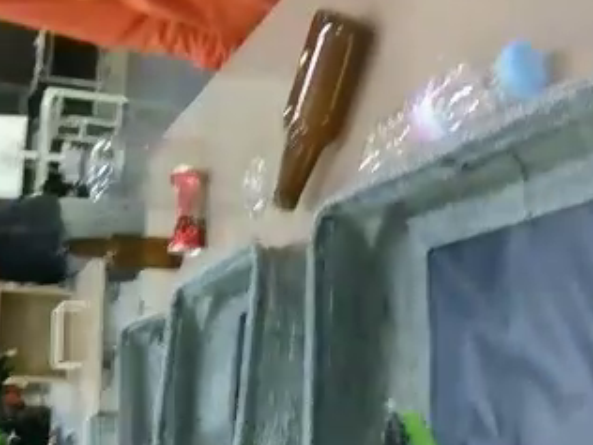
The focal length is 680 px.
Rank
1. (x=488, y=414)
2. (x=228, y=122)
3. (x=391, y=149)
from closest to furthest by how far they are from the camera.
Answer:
(x=488, y=414) → (x=391, y=149) → (x=228, y=122)

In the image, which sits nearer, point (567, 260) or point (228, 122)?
point (567, 260)

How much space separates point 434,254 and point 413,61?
164mm

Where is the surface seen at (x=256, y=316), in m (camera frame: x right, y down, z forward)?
(-0.031, 0.074, 0.534)

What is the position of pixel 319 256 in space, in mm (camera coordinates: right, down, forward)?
(17, 24, 481)

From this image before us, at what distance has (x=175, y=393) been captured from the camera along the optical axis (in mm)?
771

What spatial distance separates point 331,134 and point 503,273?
26.7 centimetres

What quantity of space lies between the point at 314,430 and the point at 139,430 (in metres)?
0.66

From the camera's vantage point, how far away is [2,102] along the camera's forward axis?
577.1 centimetres

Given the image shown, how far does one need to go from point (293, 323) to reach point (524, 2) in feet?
0.98

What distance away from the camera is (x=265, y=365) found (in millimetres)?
526

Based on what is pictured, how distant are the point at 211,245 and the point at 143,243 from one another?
0.485 feet

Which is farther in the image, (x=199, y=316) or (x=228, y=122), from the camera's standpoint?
(x=228, y=122)

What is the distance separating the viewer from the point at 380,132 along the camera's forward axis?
1.889 feet

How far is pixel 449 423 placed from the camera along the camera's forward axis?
17.59 inches

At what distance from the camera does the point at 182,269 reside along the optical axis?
1.04 meters

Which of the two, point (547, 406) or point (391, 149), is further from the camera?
point (391, 149)

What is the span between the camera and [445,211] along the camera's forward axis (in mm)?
469

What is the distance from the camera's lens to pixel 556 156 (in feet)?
1.22

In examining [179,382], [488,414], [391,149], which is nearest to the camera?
[488,414]

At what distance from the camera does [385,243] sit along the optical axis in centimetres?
50.4

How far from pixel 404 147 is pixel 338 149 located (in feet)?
0.36

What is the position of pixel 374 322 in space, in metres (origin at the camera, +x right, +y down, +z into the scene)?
(0.059, 0.073, 0.501)
